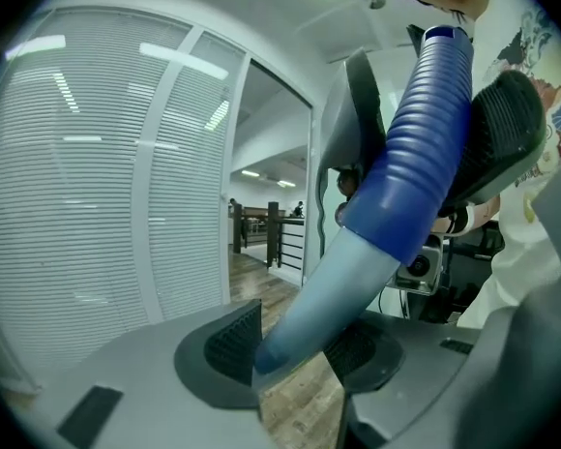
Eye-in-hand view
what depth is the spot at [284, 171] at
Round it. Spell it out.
fourteen feet
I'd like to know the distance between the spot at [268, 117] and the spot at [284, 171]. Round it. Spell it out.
six feet
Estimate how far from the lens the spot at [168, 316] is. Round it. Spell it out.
two feet
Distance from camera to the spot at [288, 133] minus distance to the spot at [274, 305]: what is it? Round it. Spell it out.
two feet
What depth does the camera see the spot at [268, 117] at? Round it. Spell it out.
nine feet
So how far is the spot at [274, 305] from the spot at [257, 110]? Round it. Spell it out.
thirteen feet
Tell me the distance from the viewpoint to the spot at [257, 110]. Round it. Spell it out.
ten feet
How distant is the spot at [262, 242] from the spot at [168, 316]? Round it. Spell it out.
thirteen feet
